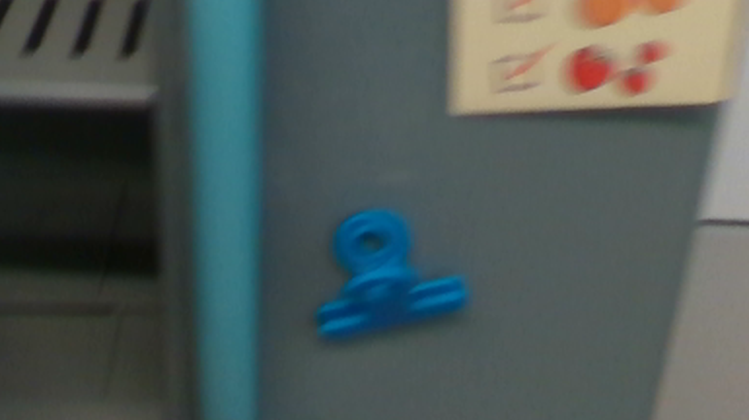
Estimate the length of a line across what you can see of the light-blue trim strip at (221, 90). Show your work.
Real size ≈ 2.0 cm
Opposite edges: (189, 90), (261, 90)
Size in pixels = 261 − 189 = 72 px
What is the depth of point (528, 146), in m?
0.364
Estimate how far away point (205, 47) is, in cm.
32.4
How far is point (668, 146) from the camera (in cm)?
36.7
